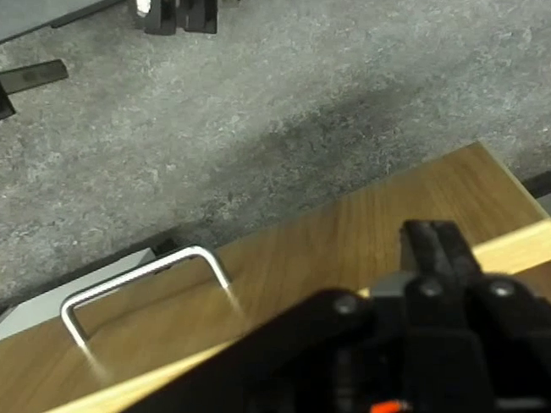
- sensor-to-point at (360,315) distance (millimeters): 118
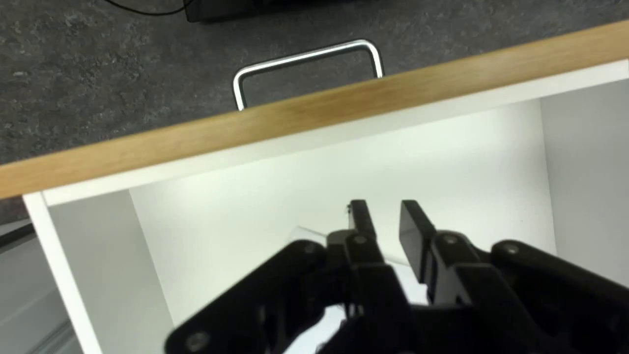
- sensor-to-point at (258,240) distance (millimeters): 333
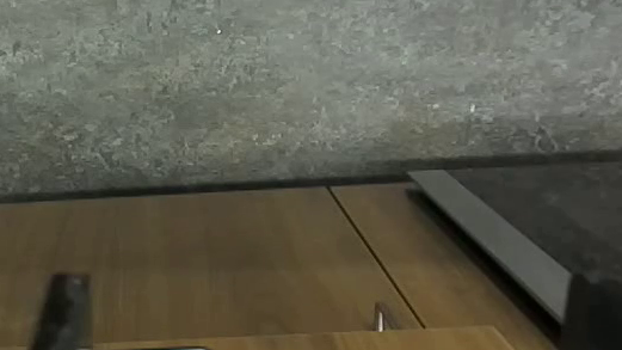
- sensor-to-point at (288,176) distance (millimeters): 1247
